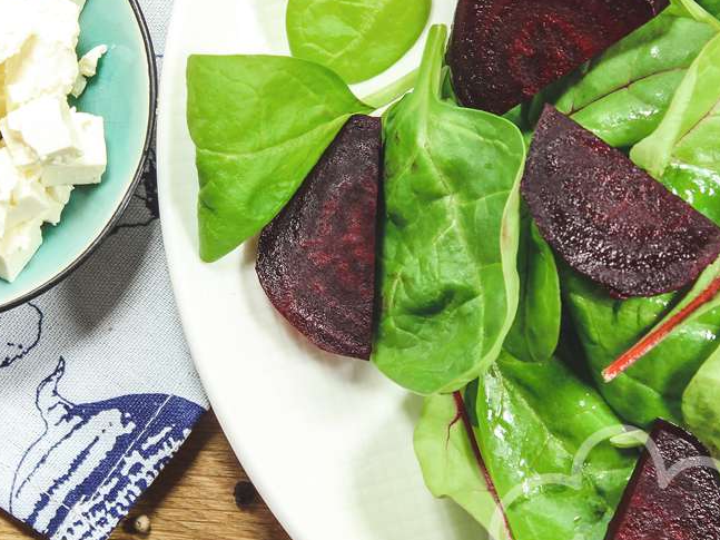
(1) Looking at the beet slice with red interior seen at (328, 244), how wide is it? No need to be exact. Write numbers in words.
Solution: twenty-four millimetres
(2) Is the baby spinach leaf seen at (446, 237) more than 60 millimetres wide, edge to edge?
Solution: no
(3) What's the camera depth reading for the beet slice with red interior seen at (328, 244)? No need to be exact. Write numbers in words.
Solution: three hundred twenty-six millimetres
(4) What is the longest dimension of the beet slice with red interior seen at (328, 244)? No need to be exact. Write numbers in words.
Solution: forty-eight millimetres
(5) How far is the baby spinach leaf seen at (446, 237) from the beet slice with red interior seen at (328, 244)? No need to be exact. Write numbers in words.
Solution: twenty-five millimetres
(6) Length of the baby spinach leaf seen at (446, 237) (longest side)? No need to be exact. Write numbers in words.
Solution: seventy-five millimetres
